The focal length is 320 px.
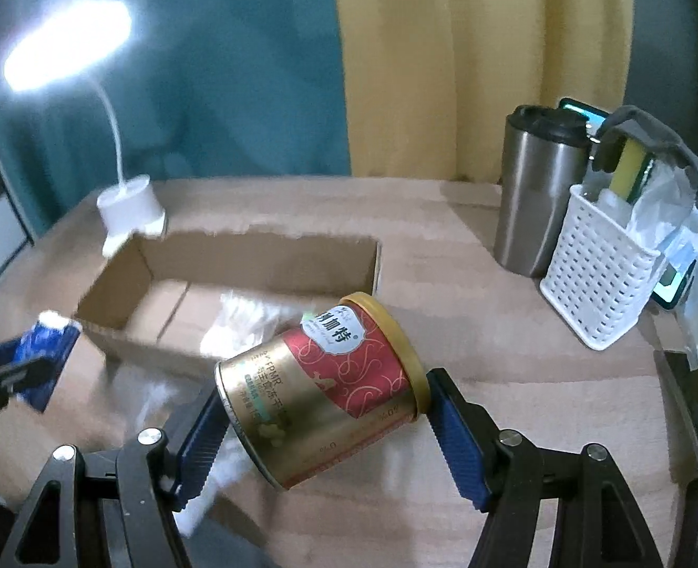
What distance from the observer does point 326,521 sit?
0.533 ft

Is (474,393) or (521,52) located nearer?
(474,393)

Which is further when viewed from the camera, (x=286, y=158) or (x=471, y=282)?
(x=286, y=158)

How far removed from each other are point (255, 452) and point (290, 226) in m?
0.345

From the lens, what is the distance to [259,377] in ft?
0.304

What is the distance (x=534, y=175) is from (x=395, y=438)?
0.800 feet

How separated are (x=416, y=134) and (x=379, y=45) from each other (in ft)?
0.466

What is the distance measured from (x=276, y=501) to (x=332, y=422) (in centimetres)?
13.6

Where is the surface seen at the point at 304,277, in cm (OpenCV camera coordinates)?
(-4.0, -0.6, 28.9)

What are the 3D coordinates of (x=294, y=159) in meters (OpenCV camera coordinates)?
(-0.088, -0.203, 0.494)

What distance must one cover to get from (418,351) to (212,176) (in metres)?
0.483

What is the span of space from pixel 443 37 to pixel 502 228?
0.249 meters

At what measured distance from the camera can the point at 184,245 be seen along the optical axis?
0.287m

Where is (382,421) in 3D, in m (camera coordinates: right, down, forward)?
(0.011, 0.044, 0.096)

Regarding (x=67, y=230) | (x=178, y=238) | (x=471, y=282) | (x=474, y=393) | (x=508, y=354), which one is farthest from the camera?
(x=67, y=230)

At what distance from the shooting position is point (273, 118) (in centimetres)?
44.0

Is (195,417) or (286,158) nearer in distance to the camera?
(195,417)

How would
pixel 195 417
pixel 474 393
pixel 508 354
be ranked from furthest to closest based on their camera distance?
pixel 508 354 > pixel 474 393 > pixel 195 417

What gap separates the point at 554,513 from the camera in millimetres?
144

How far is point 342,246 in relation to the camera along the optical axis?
0.853 ft

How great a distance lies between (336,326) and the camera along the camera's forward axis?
105 millimetres

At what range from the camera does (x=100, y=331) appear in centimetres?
19.7

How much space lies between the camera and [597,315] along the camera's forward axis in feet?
0.720
